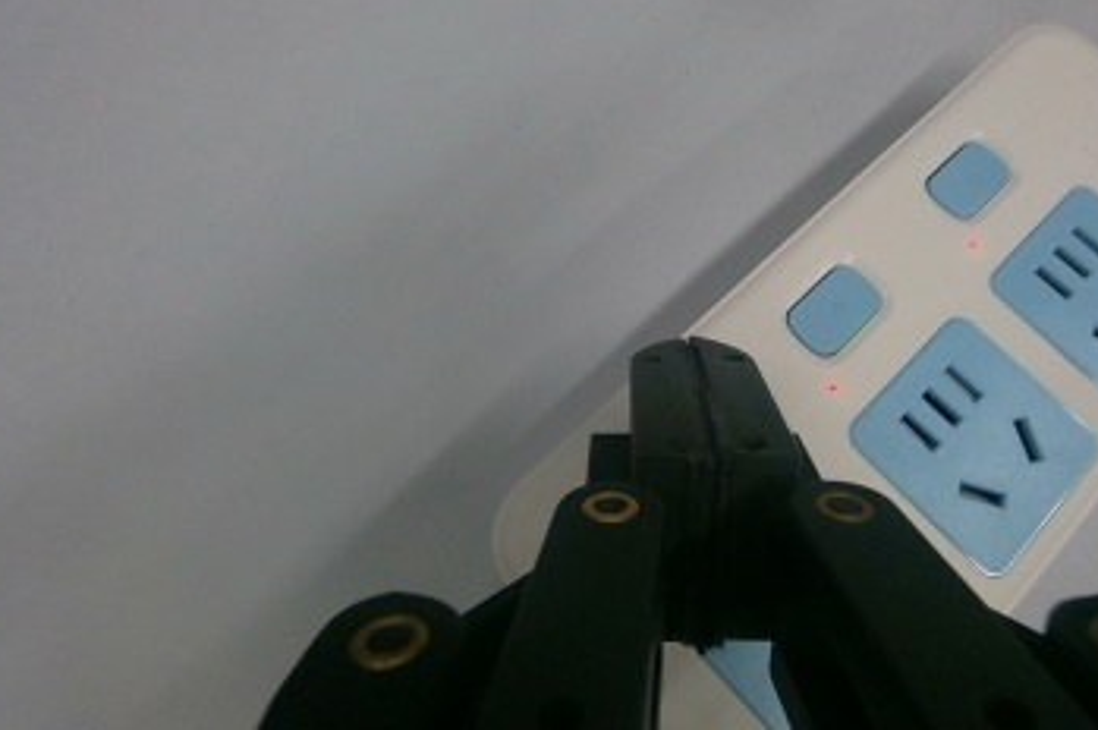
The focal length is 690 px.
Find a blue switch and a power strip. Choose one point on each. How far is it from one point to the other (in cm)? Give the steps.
Blue switch: pixel (973, 174), depth ≈ 13.6 cm
Power strip: pixel (983, 322), depth ≈ 12.6 cm
Difference in the image plane ≈ 3.0 cm
Depth difference = 13.6 - 12.6 = 1.0 cm
Distance = sqrt(difference in the image plane^2 + depth difference^2) = sqrt(3.0^2 + 1.0^2) = 3.2 cm
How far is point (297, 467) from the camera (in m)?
0.14
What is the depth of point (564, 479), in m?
0.10
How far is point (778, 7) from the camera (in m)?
0.18
